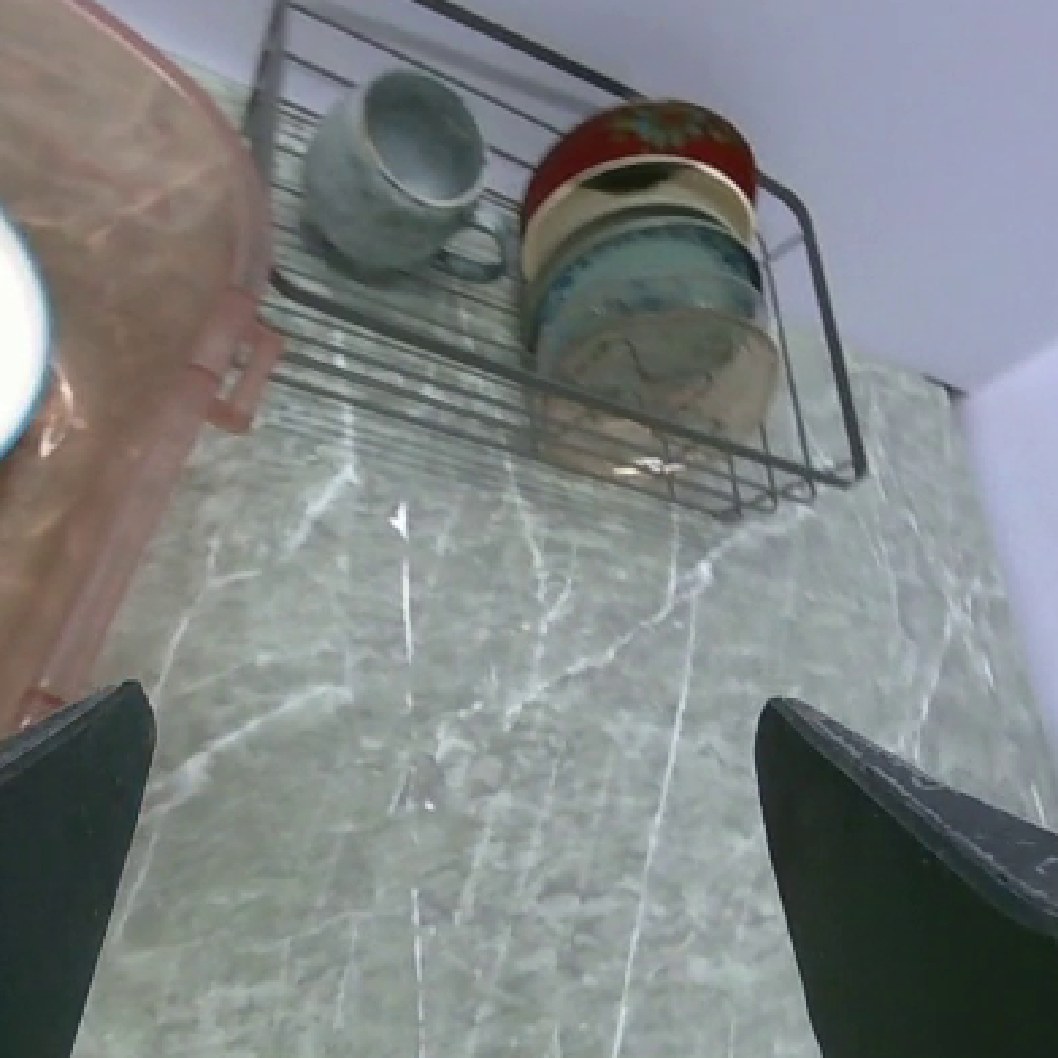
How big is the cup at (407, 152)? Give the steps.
True span ≈ 10.4 cm
Opposite edges: (407, 71), (407, 269)
Apparent span = 269 - 71 = 198 px
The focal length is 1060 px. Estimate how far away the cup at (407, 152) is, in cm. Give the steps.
Distance = focal length × true span / apparent span = 1060 × 10.4 / 198 = 55.7 cm
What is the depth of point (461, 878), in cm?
53.3
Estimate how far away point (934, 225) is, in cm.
82.4
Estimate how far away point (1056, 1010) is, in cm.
6.8
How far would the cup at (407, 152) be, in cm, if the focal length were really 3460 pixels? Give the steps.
Distance = focal length × true span / apparent span = 3460 × 10.4 / 198 = 181.7 cm
